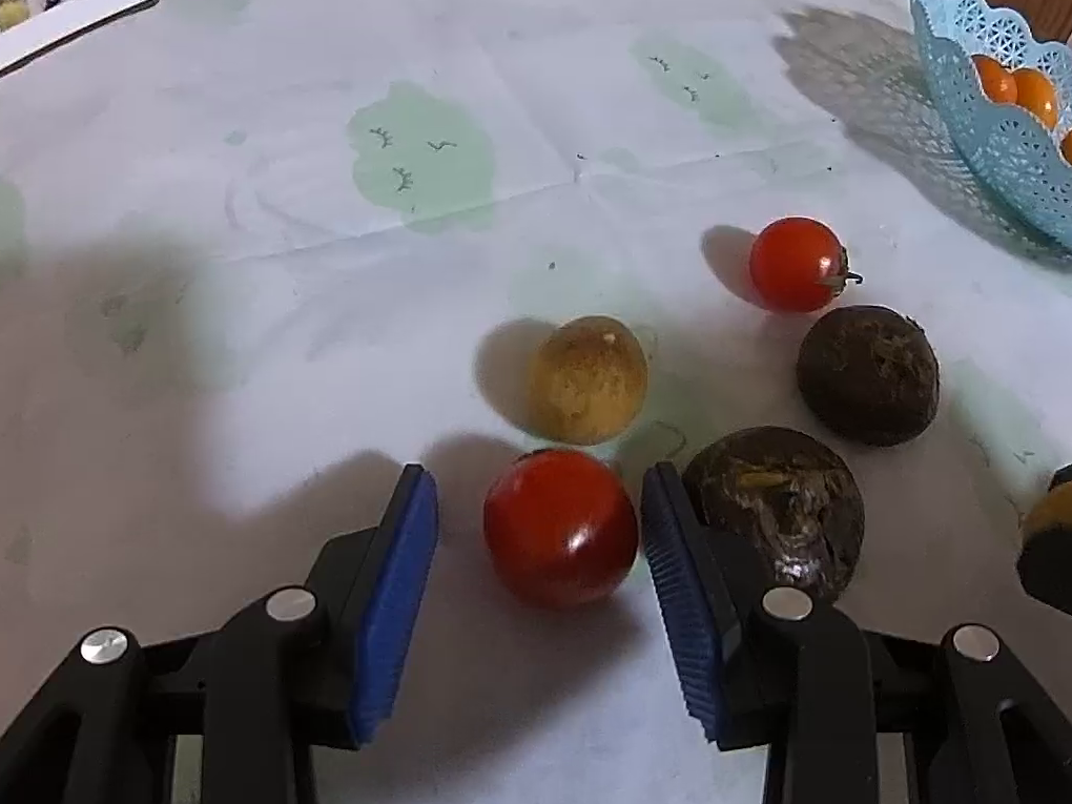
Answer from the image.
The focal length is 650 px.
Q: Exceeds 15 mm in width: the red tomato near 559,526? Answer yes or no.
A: yes
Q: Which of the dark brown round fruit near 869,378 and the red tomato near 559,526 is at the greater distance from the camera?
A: the dark brown round fruit
